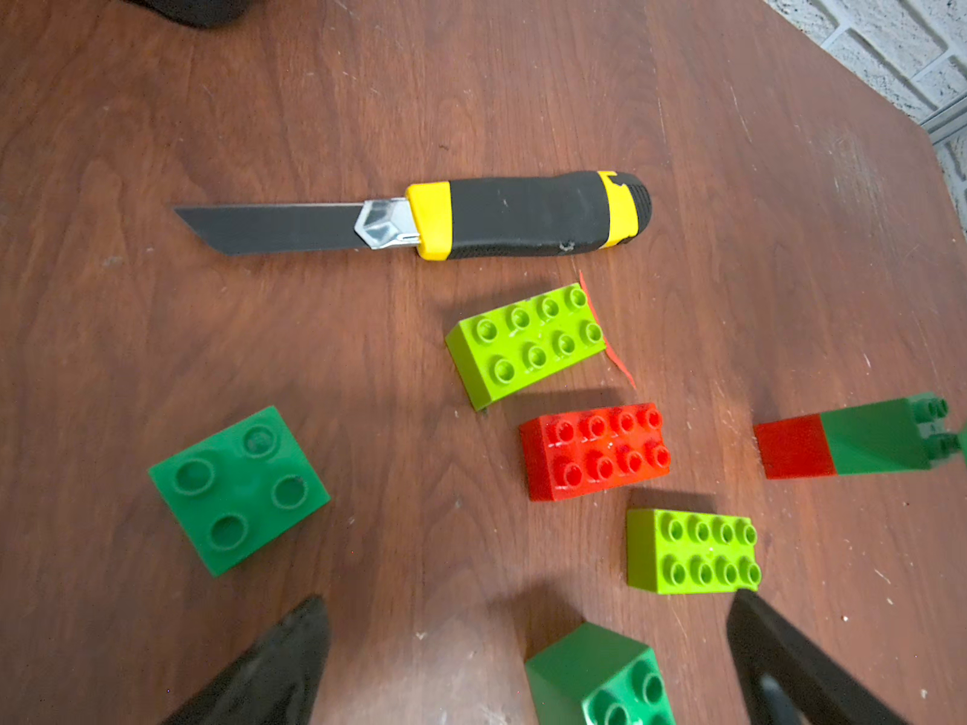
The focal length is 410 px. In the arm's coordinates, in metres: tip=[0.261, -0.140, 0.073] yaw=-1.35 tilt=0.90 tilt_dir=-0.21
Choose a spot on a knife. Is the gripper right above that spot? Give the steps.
Knife: at (575, 212)
Spot straight below the gripper: (453, 573)
Offset right in the image ≈ 0.045 m
Offset up in the image ≈ 0.150 m
Image right, in the arm's axes = (cos(yaw), sin(yaw)) = (cos(-1.35), sin(-1.35)) = (0.219, -0.976)
Image up, in the arm's axes = (-sin(yaw), cos(yaw)) = (0.976, 0.219)
Move = offset right · image right + offset up · image up = 0.045 · (0.219, -0.976) + 0.150 · (0.976, 0.219) = (0.156, -0.011) m
New position = tip + move = (0.261, -0.140) + (0.156, -0.011) = (0.417, -0.151) m
Distance to move = √(0.156² + (-0.011)²) = 0.156 m
Lined up (within 0.02 m)? 0.156 ≥ 0.02, so no
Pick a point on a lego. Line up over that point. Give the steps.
Lego: at (241, 487)
Spot straight below the gripper: (453, 573)
Offset right in the image ≈ -0.067 m
Offset up in the image ≈ 0.025 m
Image right, in the arm's axes = (cos(yaw), sin(yaw)) = (cos(-1.35), sin(-1.35)) = (0.219, -0.976)
Image up, in the arm's axes = (-sin(yaw), cos(yaw)) = (0.976, 0.219)
Move = offset right · image right + offset up · image up = -0.067 · (0.219, -0.976) + 0.025 · (0.976, 0.219) = (0.010, 0.071) m
New position = tip + move = (0.261, -0.140) + (0.010, 0.071) = (0.271, -0.069) m
Distance to move = √(0.010² + 0.071²) = 0.072 m
Lined up already (within 0.02 m)? 0.072 ≥ 0.02, so no
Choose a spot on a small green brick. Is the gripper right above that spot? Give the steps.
Small green brick: at (511, 345)
Spot straight below the gripper: (453, 573)
Offset right in the image ≈ 0.012 m
Offset up in the image ≈ 0.078 m
Image right, in the arm's axes = (cos(yaw), sin(yaw)) = (cos(-1.35), sin(-1.35)) = (0.219, -0.976)
Image up, in the arm's axes = (-sin(yaw), cos(yaw)) = (0.976, 0.219)
Move = offset right · image right + offset up · image up = 0.012 · (0.219, -0.976) + 0.078 · (0.976, 0.219) = (0.079, 0.005) m
New position = tip + move = (0.261, -0.140) + (0.079, 0.005) = (0.340, -0.135) m
Distance to move = √(0.079² + 0.005²) = 0.079 m
Lined up (within 0.02 m)? 0.079 ≥ 0.02, so no
